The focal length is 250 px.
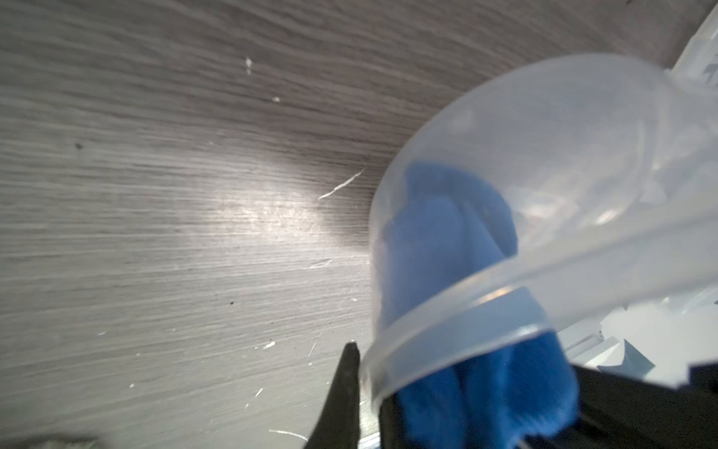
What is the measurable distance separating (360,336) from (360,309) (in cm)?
3.4

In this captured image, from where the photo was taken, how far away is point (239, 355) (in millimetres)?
157

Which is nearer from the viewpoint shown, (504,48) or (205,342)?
(504,48)

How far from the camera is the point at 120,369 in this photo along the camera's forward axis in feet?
0.42

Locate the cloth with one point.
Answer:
(446, 233)

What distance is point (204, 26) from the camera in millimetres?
72

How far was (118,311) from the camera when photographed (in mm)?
111

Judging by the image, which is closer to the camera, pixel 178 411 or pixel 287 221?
pixel 287 221

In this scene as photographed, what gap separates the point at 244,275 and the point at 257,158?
0.06 meters

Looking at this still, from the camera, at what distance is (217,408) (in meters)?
0.18

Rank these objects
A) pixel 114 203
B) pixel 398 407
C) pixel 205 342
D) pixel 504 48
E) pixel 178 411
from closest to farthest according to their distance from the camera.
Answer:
1. pixel 398 407
2. pixel 114 203
3. pixel 504 48
4. pixel 205 342
5. pixel 178 411

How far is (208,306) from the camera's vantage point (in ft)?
0.42

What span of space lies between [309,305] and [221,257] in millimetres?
62

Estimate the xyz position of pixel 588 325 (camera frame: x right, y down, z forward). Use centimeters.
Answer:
(41.5, 19.0, 46.6)

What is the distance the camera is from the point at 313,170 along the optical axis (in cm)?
10.9

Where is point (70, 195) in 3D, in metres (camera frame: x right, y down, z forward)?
(-0.096, -0.006, 0.082)

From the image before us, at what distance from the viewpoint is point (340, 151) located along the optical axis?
10.9 cm

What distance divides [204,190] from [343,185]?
0.06 meters
